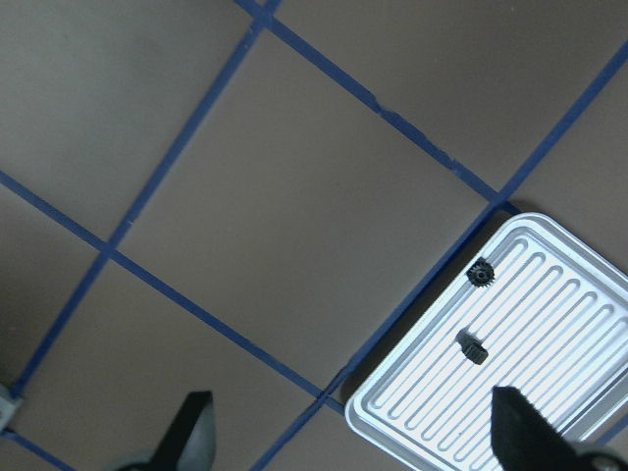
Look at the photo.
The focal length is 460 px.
Operator: Depth to point (149, 352), please.
a. 17 cm
b. 27 cm
c. 10 cm
d. 43 cm
Robot: d
Operator: Depth to point (348, 148), please.
a. 59 cm
b. 37 cm
Robot: b
Operator: Depth to point (265, 269), please.
a. 20 cm
b. 41 cm
Robot: b
